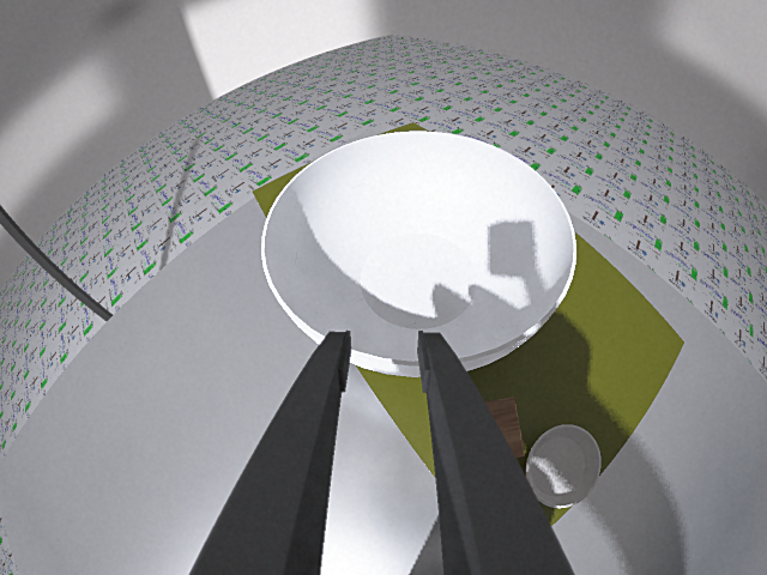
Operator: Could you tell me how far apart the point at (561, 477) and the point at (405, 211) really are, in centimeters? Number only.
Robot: 26.8
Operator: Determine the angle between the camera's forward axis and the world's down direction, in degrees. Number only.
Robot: 34
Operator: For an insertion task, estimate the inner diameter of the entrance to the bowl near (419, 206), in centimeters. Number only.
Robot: 21.3
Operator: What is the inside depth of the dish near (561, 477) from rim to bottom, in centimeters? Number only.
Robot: 1.1
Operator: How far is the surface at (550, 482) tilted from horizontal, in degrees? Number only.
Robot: 0
